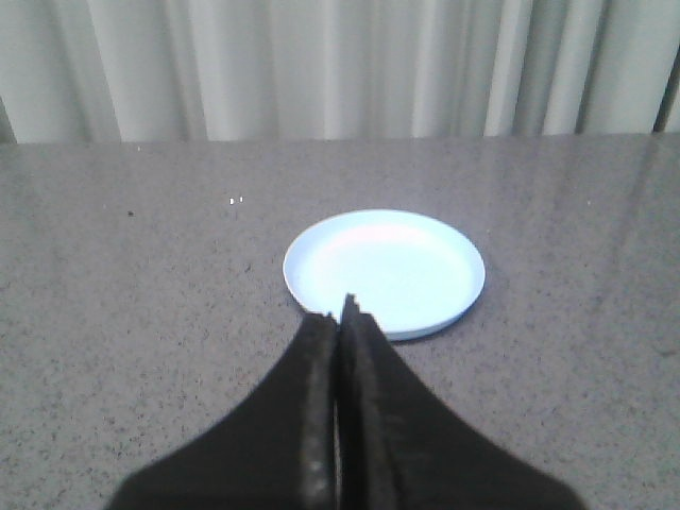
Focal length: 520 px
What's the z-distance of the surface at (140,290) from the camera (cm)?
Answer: Maybe 49.1 cm.
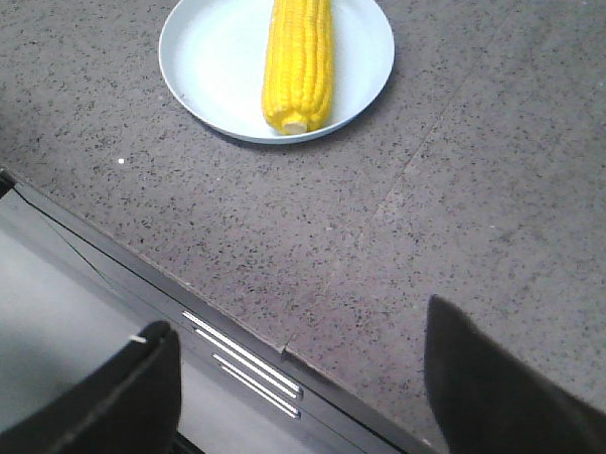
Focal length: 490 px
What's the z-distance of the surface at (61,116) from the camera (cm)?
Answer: Maybe 38.0 cm.
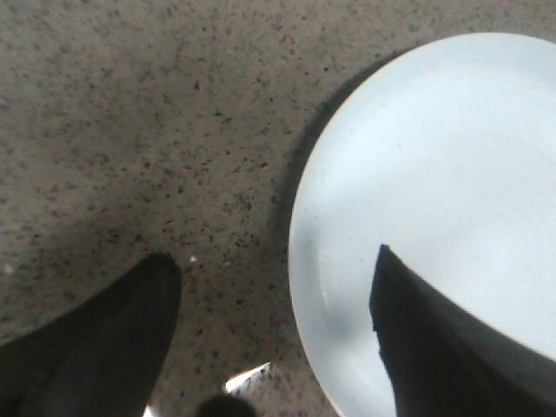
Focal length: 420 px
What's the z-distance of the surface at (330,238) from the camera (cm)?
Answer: Maybe 17.1 cm.
